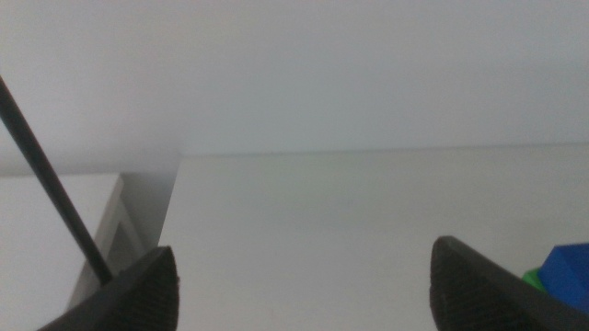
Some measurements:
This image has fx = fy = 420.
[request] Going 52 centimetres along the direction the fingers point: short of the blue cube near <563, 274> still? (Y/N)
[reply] N
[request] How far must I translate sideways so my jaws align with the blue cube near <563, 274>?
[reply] That's 10.5 inches to the right.
